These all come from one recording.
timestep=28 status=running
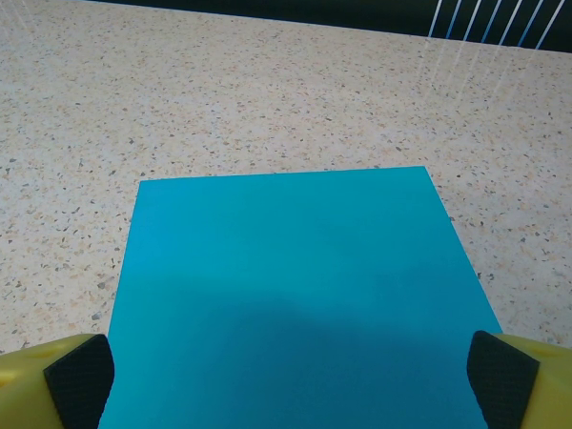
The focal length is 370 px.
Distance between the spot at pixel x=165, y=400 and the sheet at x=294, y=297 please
Straight line: 7.4 centimetres.

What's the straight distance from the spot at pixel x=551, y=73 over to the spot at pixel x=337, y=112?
21.4 centimetres

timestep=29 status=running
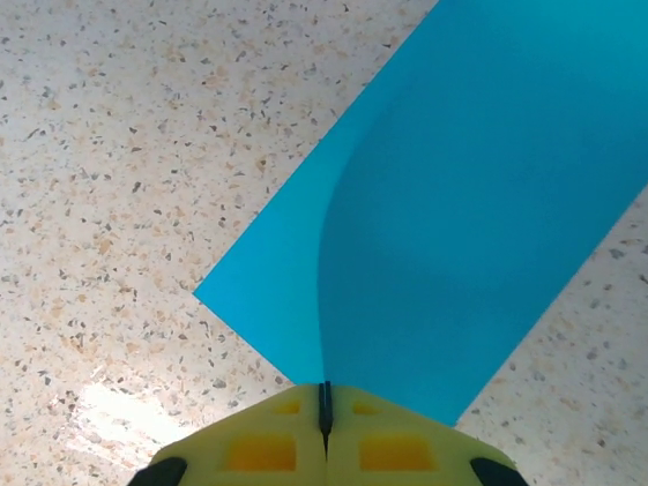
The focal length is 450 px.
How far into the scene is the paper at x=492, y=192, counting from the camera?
Maybe 15.5 centimetres.

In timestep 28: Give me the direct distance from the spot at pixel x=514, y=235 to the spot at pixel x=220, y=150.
I get 19.6 centimetres.

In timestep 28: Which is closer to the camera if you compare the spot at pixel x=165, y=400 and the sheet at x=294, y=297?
The spot at pixel x=165, y=400 is closer.

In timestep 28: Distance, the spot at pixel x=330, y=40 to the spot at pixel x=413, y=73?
9.3 centimetres

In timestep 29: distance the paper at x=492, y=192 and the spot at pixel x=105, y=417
That's roughly 15.5 centimetres.

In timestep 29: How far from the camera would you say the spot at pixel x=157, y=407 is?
About 15.5 centimetres.

